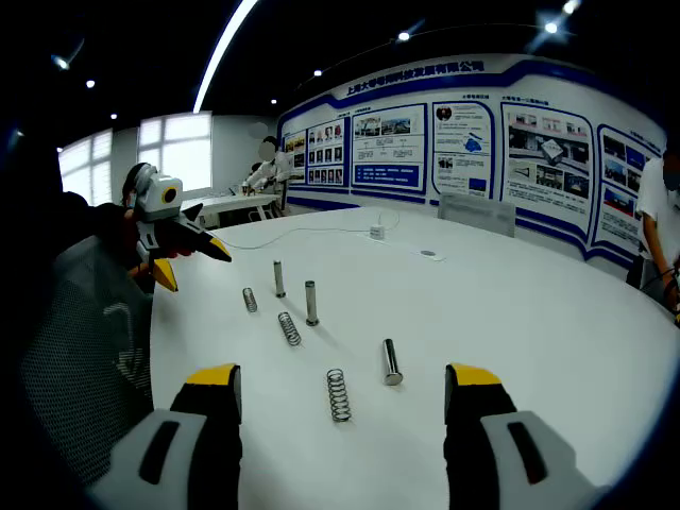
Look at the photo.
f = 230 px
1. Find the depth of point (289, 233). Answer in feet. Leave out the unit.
2.3
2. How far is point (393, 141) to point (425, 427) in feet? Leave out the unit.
9.0
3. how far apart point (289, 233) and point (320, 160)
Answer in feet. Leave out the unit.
10.6
